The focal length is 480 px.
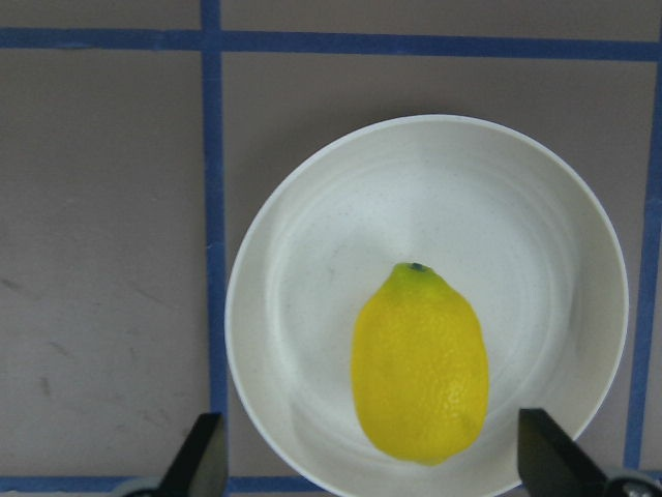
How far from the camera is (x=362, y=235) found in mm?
249

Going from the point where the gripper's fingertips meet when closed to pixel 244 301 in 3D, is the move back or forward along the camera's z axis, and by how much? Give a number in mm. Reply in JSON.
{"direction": "forward", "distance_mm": 75}

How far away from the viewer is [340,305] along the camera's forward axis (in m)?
0.254

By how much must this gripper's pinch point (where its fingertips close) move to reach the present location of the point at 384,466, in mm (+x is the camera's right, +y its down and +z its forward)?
(16, 59, 98)

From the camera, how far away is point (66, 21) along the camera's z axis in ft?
0.763

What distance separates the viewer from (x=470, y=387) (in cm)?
19.7

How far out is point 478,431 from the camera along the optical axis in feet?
0.671

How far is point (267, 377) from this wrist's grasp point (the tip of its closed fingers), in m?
0.099

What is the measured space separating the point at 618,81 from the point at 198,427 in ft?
0.832

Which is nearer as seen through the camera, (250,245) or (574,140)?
(250,245)

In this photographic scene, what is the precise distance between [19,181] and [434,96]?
8.47 inches

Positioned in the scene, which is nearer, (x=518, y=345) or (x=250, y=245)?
(x=250, y=245)

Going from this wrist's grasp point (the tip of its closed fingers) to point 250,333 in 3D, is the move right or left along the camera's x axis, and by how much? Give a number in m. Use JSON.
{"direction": "left", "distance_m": 0.053}

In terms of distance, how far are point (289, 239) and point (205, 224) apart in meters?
0.045

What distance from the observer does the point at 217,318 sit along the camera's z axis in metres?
0.257

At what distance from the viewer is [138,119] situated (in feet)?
0.790

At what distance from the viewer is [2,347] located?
0.255 meters

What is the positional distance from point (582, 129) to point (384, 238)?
11.7cm

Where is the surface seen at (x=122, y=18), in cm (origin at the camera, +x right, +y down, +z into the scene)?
(-10.2, -11.2, 23.3)

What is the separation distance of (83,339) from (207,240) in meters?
0.085

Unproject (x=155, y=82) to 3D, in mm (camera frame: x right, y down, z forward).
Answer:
(-88, -82, 239)

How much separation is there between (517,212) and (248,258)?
13.8 centimetres

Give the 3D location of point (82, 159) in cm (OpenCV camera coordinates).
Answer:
(-12.7, -4.5, 24.3)

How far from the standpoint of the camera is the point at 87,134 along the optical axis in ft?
0.791
